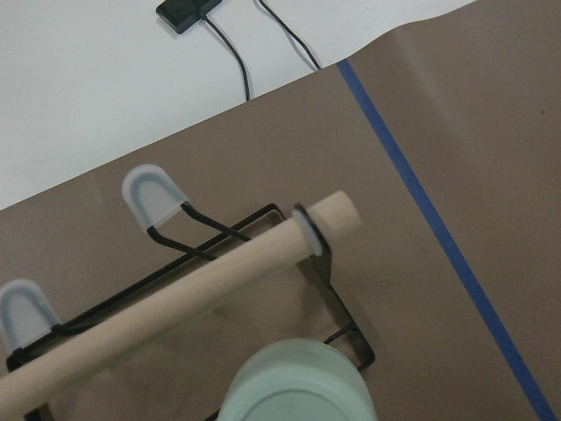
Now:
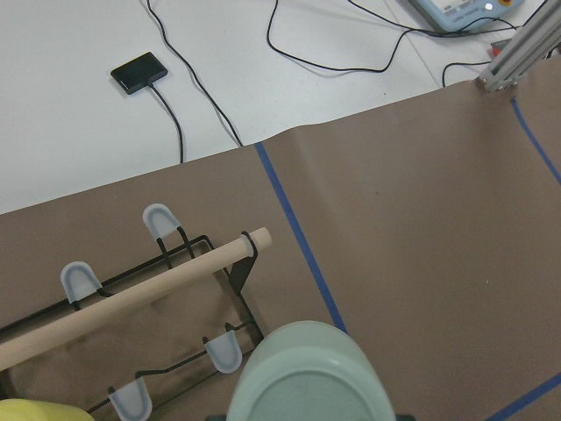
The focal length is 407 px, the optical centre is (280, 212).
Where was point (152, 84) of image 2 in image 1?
[206, 16]
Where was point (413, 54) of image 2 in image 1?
out of view
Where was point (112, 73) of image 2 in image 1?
[157, 10]
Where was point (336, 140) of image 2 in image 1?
[464, 37]
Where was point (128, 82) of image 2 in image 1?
[174, 18]
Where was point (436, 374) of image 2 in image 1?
out of view
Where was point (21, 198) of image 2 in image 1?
[73, 177]
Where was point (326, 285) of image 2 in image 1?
[467, 265]
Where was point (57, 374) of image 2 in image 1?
[101, 402]
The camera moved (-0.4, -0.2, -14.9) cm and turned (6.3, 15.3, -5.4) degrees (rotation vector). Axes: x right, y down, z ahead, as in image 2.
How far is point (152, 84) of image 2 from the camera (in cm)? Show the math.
In image 1: (206, 16)
Lens distortion: small
Without the rotation = (206, 16) rotated by (-6.3, -15.3, 5.4) degrees = (110, 44)
Shift in x = 110 − 152 = -42 px
Pixels from centre = 110 − 280 = -170 px
Depth = (focal length × move right − pixels from centre × move ahead) / shift = (407 × (-0.4) − (-170) × (-14.9)) / (-42) = (-162.8 − 2533) / (-42) = -2695.8 / (-42) = 64.2 cm
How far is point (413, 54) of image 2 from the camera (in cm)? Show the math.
In image 1: out of view, so can't triangulate
Depth ≈ 77.0 cm
